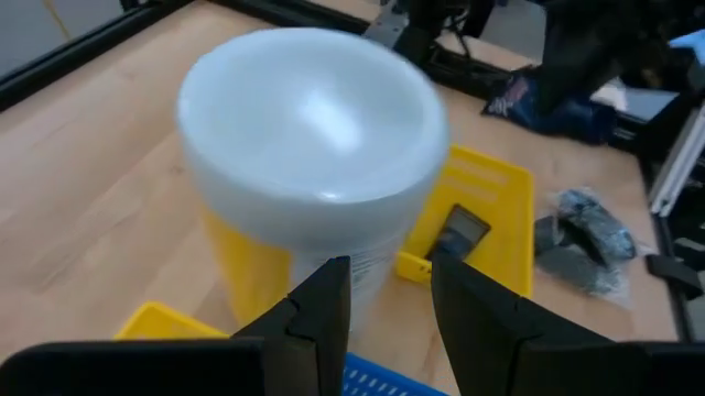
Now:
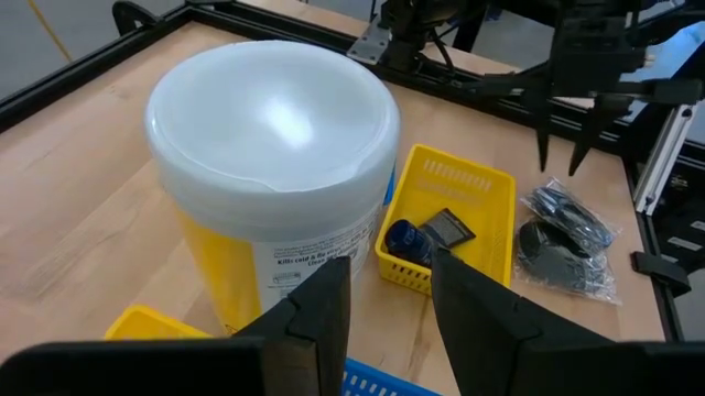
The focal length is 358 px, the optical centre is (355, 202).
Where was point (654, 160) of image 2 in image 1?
[672, 160]
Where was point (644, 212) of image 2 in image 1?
[660, 214]
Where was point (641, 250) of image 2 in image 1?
[657, 253]
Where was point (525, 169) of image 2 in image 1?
[540, 164]
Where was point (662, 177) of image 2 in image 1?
[680, 179]
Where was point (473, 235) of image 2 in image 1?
[489, 232]
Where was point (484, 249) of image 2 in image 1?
[499, 247]
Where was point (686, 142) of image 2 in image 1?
[704, 142]
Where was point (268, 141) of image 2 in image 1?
[312, 144]
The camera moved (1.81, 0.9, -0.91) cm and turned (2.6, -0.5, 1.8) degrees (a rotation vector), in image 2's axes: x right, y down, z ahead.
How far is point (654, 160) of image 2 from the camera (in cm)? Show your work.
Match in image 1: (672, 160)
Lens distortion: small
Without the rotation = (672, 160) rotated by (-2.6, 0.5, -1.8) degrees = (675, 166)
Parallax in x = 675 - 654 = 21 px
Pixels from centre = 675 - 355 = 320 px
Depth = (focal length × move right - pixels from centre × move ahead) / parallax = (358 × 1.81 - 320 × (-0.91)) / 21 = (647.98 - (-291.2)) / 21 = 939.18 / 21 = 44.7 cm
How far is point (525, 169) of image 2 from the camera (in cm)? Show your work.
Match in image 1: (540, 164)
Lens distortion: small
Without the rotation = (540, 164) rotated by (-2.6, 0.5, -1.8) degrees = (542, 174)
Parallax in x = 542 - 525 = 17 px
Pixels from centre = 542 - 355 = 187 px
Depth = (focal length × move right - pixels from centre × move ahead) / parallax = (358 × 1.81 - 187 × (-0.91)) / 17 = (647.98 - (-170.17)) / 17 = 818.15 / 17 = 48.1 cm
